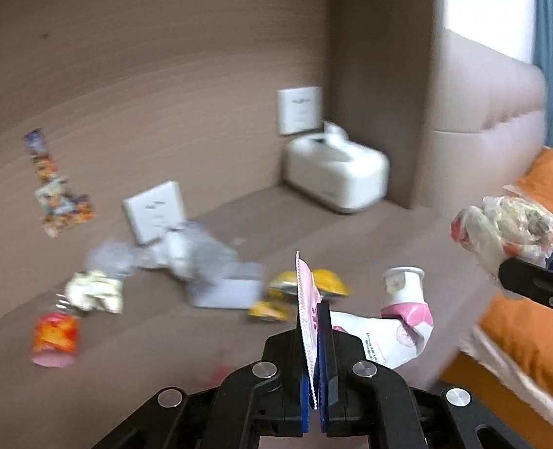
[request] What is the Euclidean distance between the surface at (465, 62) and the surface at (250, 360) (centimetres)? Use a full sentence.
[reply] In the real scene, the surface at (465, 62) and the surface at (250, 360) are separated by 76.1 cm, point to point.
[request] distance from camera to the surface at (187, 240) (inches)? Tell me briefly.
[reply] The surface at (187, 240) sits 14.9 in from the camera.
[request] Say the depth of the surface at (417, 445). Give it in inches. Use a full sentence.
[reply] The surface at (417, 445) lies at roughly 1.8 in from the camera.
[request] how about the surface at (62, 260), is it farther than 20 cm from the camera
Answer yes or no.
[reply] yes
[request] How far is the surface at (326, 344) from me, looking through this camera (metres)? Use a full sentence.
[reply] The surface at (326, 344) lies at roughly 0.089 m from the camera.
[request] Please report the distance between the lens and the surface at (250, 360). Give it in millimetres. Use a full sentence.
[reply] The surface at (250, 360) lies at roughly 292 mm from the camera.
